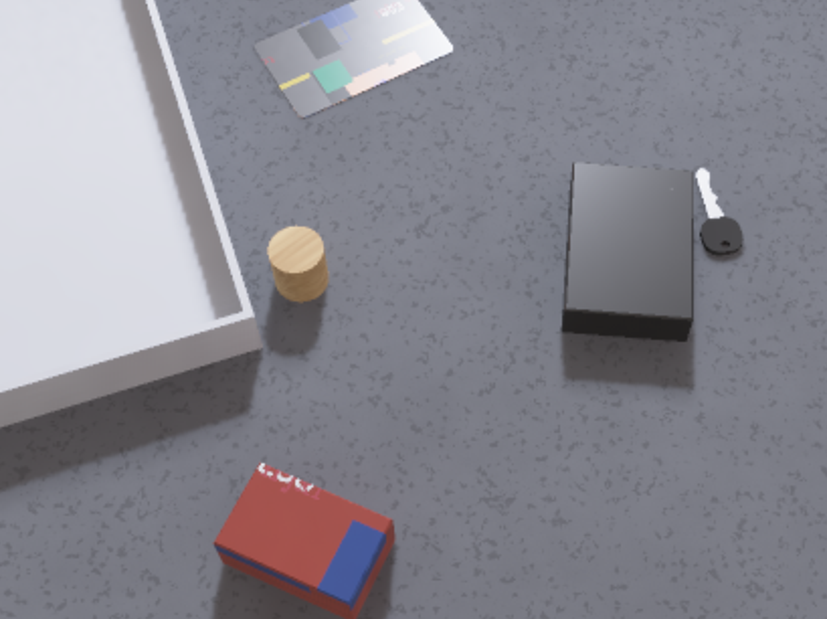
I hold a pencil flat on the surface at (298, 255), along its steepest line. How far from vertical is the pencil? about 90°
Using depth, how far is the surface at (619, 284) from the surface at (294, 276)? about 140 mm
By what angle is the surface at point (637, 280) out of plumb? about 90°
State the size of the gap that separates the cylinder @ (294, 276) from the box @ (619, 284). about 105 mm
